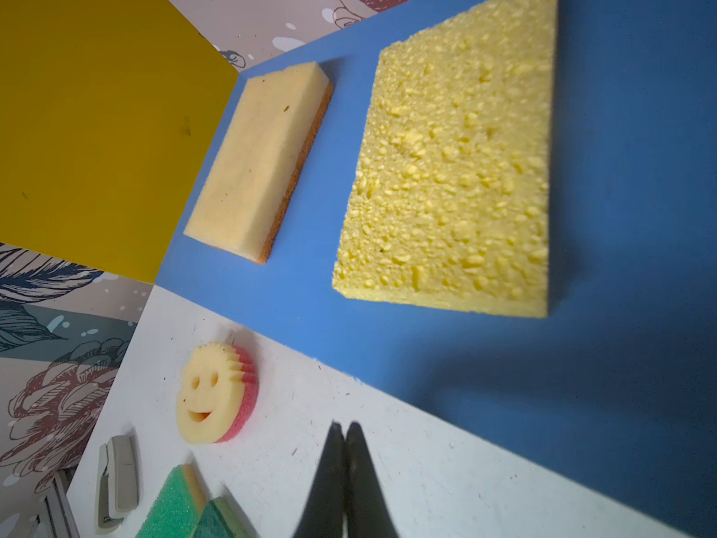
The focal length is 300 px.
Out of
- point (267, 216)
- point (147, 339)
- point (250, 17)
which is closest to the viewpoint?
point (267, 216)

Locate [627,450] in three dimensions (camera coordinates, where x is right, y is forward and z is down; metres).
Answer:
(0.068, 0.081, 0.043)

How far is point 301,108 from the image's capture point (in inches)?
6.84

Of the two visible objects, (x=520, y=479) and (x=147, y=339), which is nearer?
(x=520, y=479)

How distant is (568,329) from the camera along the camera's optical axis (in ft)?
0.31

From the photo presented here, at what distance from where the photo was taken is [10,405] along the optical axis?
0.47 meters

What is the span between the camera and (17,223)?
179 millimetres

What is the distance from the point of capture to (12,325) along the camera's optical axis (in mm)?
461

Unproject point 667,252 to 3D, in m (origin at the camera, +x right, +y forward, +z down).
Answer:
(0.085, 0.087, -0.004)

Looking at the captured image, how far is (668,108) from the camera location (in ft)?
0.32

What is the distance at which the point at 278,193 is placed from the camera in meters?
0.17

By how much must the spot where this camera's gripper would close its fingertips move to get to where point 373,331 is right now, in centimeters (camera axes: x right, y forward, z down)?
(1.1, 3.2, -2.5)

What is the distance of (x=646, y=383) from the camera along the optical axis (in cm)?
8.2

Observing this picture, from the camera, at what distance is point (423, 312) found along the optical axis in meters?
0.12

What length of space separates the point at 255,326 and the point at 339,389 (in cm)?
15.2

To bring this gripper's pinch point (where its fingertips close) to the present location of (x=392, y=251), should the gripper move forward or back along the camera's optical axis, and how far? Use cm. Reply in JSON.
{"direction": "forward", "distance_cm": 2.1}

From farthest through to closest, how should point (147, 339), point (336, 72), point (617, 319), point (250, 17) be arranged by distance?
point (147, 339) → point (250, 17) → point (336, 72) → point (617, 319)

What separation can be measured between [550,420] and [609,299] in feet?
0.12

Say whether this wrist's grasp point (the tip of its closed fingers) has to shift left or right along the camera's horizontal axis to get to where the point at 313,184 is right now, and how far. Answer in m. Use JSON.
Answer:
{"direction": "left", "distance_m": 0.021}

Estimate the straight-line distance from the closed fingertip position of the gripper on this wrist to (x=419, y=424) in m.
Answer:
0.17

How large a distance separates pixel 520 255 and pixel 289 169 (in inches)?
5.19

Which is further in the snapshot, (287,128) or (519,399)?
(287,128)

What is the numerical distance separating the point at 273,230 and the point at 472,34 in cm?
12.9

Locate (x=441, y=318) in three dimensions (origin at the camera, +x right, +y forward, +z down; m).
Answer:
(0.030, 0.114, 0.017)

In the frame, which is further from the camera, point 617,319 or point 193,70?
point 193,70

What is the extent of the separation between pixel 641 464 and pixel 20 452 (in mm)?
808

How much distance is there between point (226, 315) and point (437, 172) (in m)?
0.14
